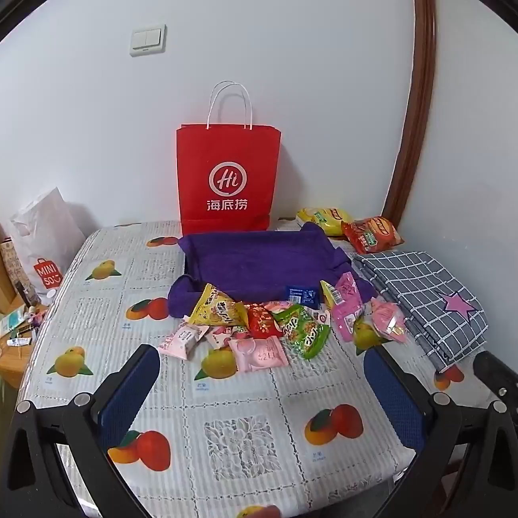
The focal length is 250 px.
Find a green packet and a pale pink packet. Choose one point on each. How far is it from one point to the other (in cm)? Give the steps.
Green packet: pixel (305, 335), depth ≈ 35.2 cm
Pale pink packet: pixel (254, 353), depth ≈ 32.8 cm
Gap in the image plane ≈ 7.7 cm
Depth gap = 35.2 − 32.8 = 2.4 cm
Straight-line distance = √(gap in the image plane² + depth gap²) = √(7.7² + 2.4²) = 8.1 cm
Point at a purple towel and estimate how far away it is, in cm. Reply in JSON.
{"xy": [252, 267], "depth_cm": 50.8}
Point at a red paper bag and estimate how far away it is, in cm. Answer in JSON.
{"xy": [227, 164], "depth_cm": 48.9}
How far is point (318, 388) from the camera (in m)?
0.303
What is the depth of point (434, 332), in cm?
35.6
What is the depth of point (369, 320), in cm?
41.9
